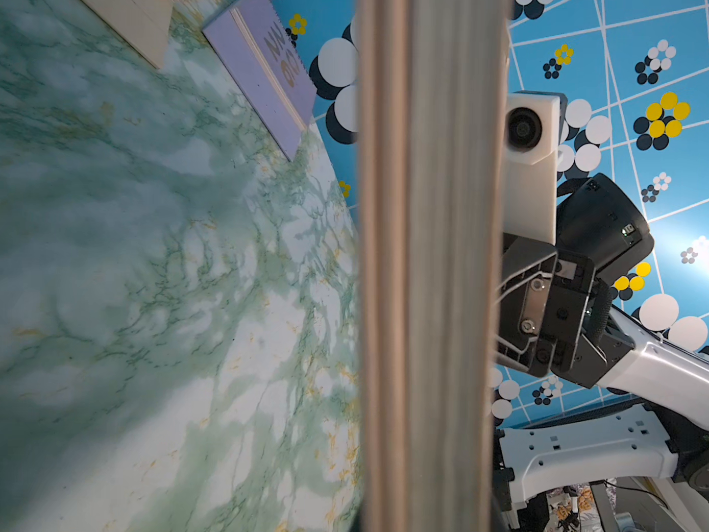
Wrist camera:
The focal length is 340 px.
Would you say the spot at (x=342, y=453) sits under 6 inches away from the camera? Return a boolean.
false

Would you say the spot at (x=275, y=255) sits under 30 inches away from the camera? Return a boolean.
true

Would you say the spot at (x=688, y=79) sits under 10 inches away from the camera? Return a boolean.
false

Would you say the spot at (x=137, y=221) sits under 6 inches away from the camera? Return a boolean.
false

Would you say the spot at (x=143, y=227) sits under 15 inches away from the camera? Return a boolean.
true

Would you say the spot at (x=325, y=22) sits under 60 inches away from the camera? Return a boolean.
true

